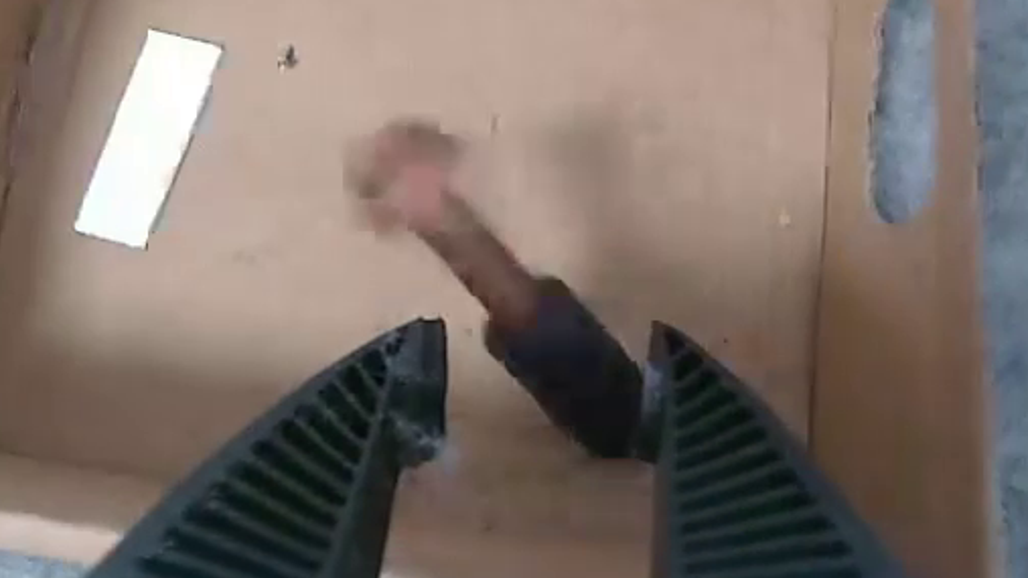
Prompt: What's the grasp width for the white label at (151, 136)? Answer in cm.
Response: 1.9 cm

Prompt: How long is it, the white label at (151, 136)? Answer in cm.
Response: 5.1 cm

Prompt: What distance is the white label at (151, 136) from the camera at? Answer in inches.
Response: 8.2 in

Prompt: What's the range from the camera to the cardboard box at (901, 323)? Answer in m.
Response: 0.150 m

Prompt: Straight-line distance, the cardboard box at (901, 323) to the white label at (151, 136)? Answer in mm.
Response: 162 mm

